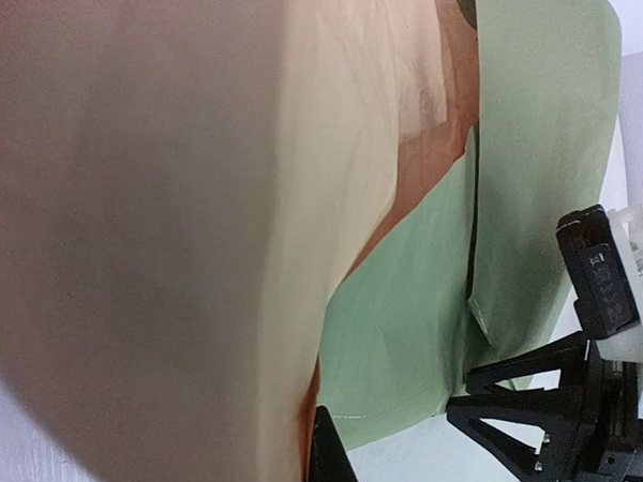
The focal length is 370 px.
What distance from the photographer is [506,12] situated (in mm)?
189

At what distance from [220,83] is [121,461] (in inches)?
5.99

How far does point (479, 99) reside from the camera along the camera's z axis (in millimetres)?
193

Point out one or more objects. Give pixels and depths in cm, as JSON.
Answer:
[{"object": "black block", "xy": [604, 288], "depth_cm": 11.6}]

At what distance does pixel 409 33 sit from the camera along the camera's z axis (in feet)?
0.626

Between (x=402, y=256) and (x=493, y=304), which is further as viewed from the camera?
(x=493, y=304)

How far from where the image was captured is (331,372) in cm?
15.6

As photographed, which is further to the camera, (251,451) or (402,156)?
(402,156)

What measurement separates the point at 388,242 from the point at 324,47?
98 mm

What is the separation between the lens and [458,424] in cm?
18.0

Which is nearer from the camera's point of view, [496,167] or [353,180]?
[353,180]

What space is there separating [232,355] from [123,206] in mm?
67

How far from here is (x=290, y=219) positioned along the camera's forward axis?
14.5cm

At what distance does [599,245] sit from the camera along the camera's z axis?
0.115 metres

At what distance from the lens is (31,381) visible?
3.59 inches

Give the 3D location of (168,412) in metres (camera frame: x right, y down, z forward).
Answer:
(-0.056, 0.064, 0.117)

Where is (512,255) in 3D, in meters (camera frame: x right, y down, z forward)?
(0.119, 0.009, 0.205)

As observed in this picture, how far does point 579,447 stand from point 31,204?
0.782ft
